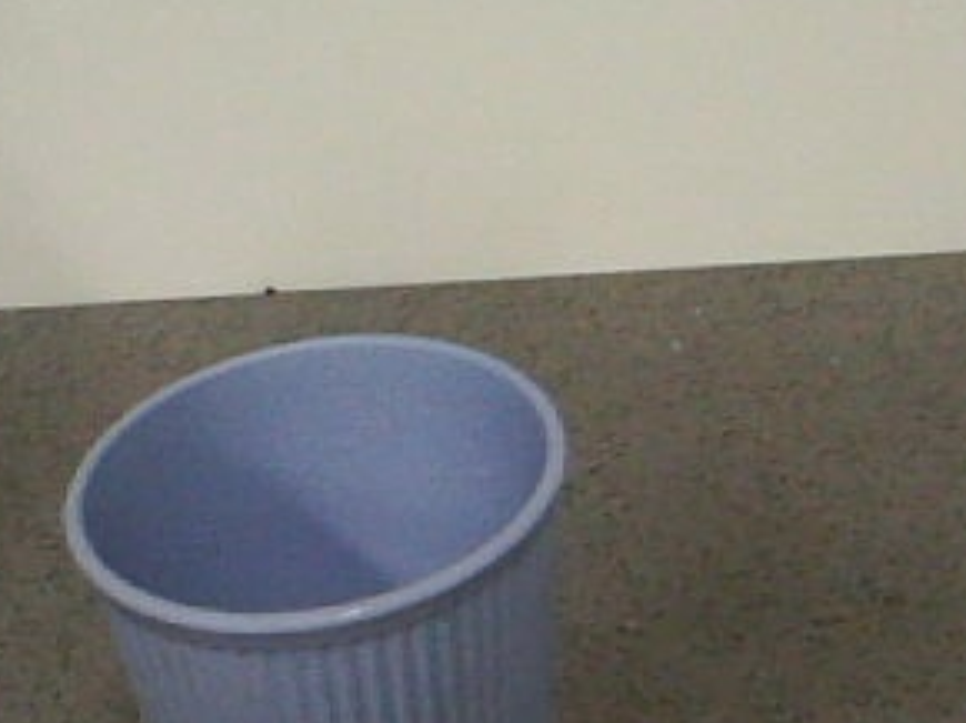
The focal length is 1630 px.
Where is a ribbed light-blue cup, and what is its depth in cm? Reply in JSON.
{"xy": [314, 534], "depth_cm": 30.9}
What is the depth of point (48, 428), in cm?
50.1
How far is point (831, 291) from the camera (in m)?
0.52
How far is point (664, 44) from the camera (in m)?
0.52
